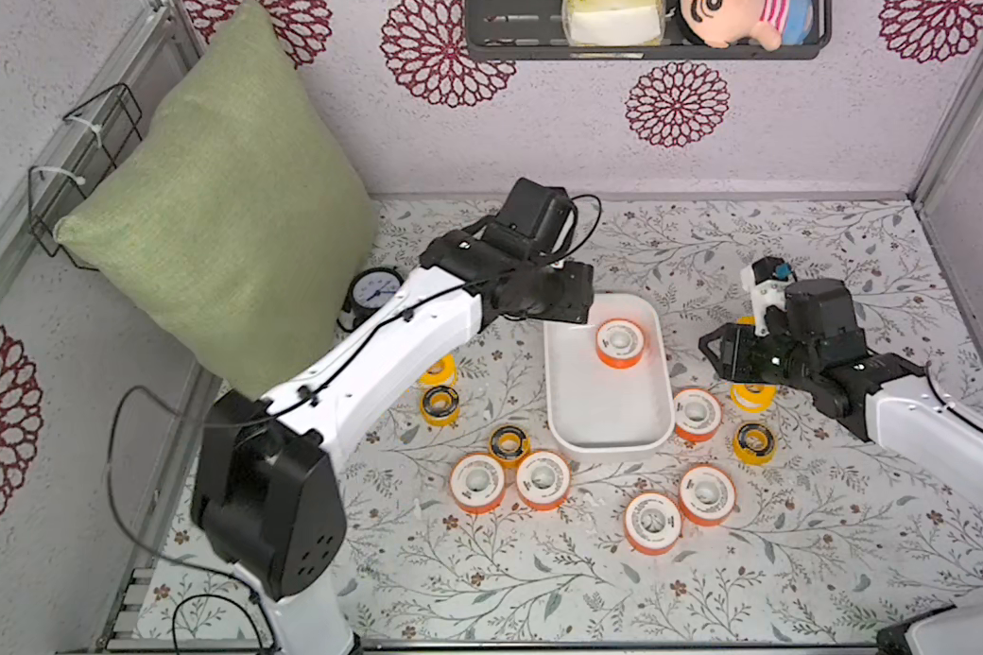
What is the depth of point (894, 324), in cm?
106.9
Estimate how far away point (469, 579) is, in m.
0.835
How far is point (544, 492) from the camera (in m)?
0.883
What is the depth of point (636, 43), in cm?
91.8
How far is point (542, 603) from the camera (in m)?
0.821
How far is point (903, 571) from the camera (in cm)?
84.5
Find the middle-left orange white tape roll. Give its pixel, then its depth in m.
(475, 483), 0.901 m
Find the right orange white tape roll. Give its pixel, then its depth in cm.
(698, 414), 96.2 cm
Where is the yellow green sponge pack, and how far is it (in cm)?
(600, 8), 92.3 cm
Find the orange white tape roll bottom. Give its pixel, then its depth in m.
(653, 521), 0.878 m
